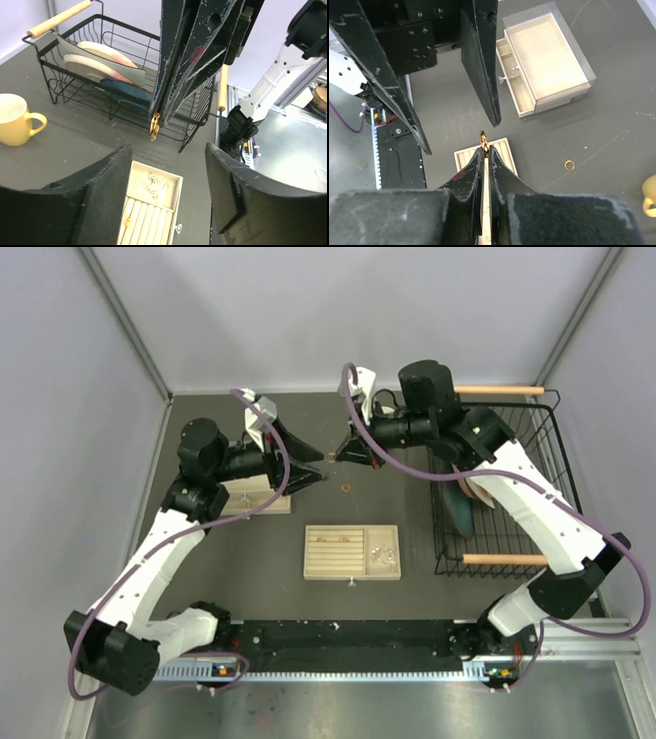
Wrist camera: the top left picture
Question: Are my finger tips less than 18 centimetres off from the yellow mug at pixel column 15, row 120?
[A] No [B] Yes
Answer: A

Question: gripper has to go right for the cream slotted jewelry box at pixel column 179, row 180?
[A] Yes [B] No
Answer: A

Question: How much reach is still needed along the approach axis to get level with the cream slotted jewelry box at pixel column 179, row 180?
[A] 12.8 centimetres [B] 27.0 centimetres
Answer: A

